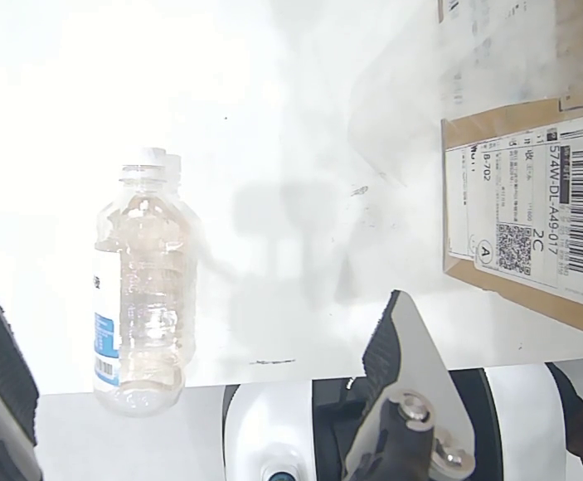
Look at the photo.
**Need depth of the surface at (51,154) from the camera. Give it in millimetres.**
Estimated at 268 millimetres.

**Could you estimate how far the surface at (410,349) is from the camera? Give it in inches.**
It's about 4.4 inches away.

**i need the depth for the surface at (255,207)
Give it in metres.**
Looks like 0.300 metres.

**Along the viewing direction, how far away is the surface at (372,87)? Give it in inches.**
It's about 12.1 inches away.

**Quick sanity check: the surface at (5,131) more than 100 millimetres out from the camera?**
Yes.

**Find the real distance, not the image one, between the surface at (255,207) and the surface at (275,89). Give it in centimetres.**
approx 8.3 centimetres

